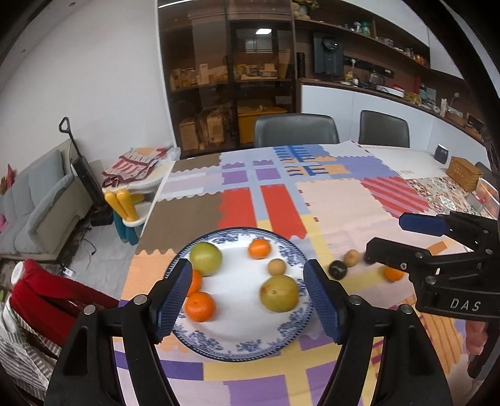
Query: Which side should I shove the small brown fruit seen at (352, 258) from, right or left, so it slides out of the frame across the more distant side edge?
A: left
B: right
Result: B
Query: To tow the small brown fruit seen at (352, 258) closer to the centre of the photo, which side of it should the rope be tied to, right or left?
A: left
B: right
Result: A
